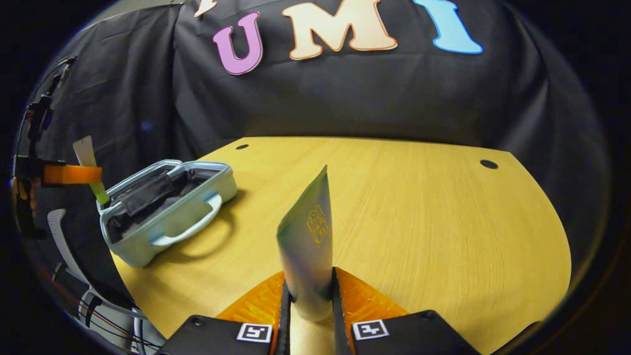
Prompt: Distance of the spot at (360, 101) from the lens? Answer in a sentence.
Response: Relative to the camera, the spot at (360, 101) sits at a depth of 60.7 centimeters.

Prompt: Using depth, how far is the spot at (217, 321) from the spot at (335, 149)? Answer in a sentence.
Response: As the crow flies, the spot at (217, 321) to the spot at (335, 149) is 59.3 centimeters.

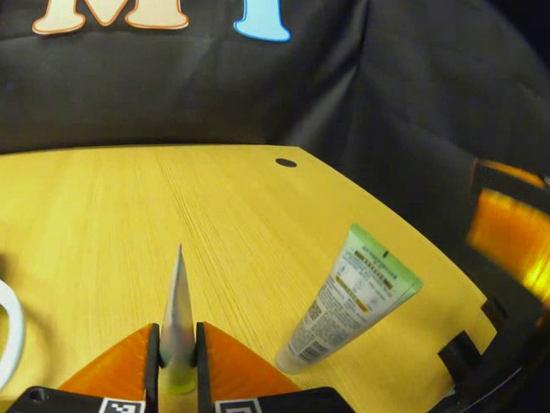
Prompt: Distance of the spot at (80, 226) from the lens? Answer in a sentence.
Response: Relative to the camera, the spot at (80, 226) sits at a depth of 28.6 centimeters.

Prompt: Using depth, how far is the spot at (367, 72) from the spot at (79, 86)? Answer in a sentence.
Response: As the crow flies, the spot at (367, 72) to the spot at (79, 86) is 82.0 centimeters.

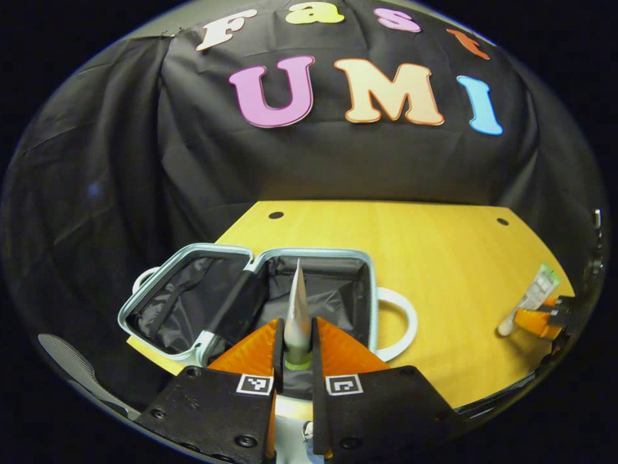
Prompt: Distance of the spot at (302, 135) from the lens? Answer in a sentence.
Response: Relative to the camera, the spot at (302, 135) sits at a depth of 63.1 centimeters.

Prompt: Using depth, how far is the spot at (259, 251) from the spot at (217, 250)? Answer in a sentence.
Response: As the crow flies, the spot at (259, 251) to the spot at (217, 250) is 13.0 centimeters.

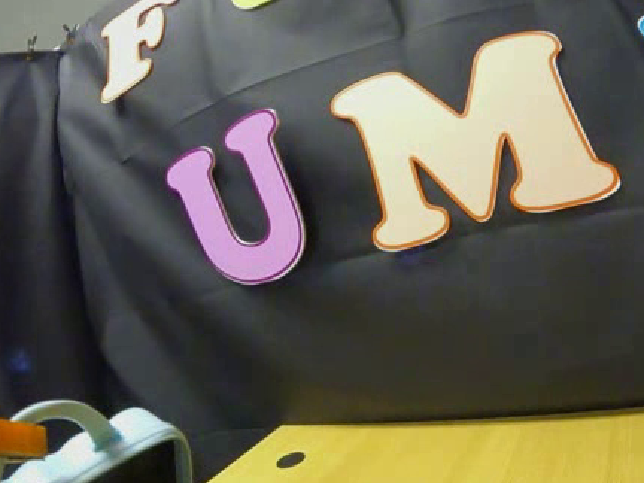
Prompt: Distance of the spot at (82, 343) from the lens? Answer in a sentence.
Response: Relative to the camera, the spot at (82, 343) sits at a depth of 99.5 centimeters.

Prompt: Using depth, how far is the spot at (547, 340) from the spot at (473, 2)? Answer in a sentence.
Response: As the crow flies, the spot at (547, 340) to the spot at (473, 2) is 60.3 centimeters.

